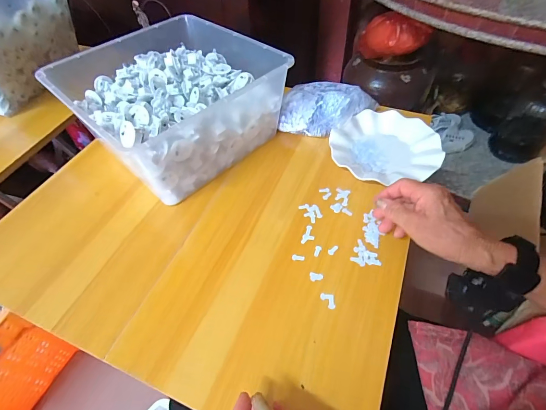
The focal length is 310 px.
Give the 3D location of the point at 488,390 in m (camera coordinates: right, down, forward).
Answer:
(0.256, 0.220, 0.362)

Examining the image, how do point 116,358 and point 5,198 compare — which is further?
point 5,198

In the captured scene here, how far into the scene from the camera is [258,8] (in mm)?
1159

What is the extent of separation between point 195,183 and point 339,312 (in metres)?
0.29

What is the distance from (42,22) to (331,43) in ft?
3.31

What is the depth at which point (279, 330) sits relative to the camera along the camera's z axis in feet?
1.17

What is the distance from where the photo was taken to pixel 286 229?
447mm

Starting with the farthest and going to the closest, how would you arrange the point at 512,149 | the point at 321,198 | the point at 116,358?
the point at 512,149 > the point at 321,198 > the point at 116,358

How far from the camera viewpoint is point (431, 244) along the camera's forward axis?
0.34m

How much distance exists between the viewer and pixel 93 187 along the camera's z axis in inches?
20.81

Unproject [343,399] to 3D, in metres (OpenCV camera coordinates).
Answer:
(0.073, 0.201, 0.317)

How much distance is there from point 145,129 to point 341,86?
37.3 cm

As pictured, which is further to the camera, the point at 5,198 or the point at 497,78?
the point at 497,78

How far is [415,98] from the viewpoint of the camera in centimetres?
119.0

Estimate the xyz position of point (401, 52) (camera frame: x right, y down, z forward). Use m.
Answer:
(0.425, -0.504, 1.015)

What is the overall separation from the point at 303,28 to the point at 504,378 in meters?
1.27

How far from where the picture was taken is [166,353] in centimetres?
33.7

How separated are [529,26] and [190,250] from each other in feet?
2.73

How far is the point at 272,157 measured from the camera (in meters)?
0.56

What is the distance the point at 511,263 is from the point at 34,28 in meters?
0.92

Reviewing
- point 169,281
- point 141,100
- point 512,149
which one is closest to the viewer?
point 169,281

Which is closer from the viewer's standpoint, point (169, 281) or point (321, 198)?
point (169, 281)

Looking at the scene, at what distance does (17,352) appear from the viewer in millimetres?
667
